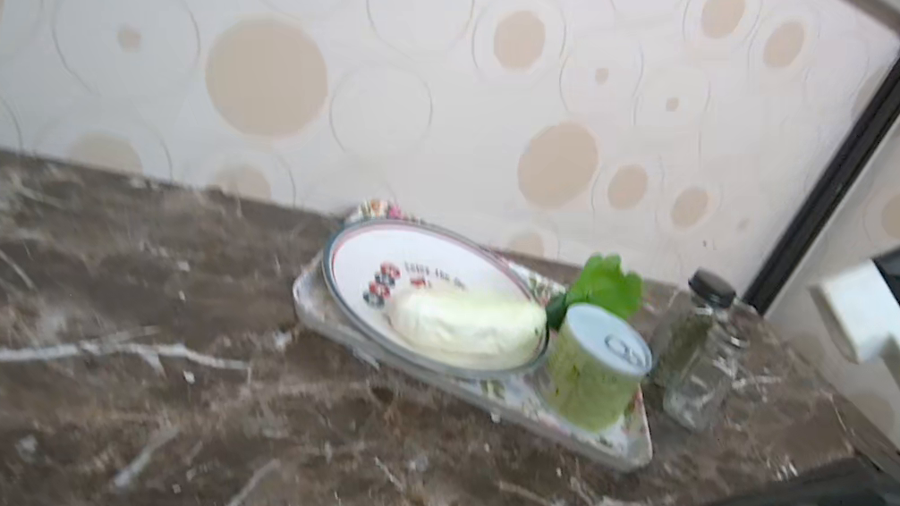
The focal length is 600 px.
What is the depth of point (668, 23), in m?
0.674
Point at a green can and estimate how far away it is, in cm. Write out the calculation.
Location: (600, 354)
Endpoints: (568, 420), (619, 317)
Span in the image = sqrt((619 - 568)^2 + (420 - 317)^2) = 115 px
Physical span ≈ 8.9 cm
Distance = focal length * physical span / span in the image = 600 * 8.9 / 115 = 46.4 cm
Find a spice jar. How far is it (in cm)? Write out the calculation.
Location: (695, 340)
Endpoints: (664, 412), (732, 287)
Span in the image = sqrt((732 - 664)^2 + (412 - 287)^2) = 142 px
Physical span ≈ 12.3 cm
Distance = focal length * physical span / span in the image = 600 * 12.3 / 142 = 52.0 cm
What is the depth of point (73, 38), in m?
0.483
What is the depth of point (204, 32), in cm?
51.5
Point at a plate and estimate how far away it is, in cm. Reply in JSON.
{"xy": [386, 257], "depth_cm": 53.8}
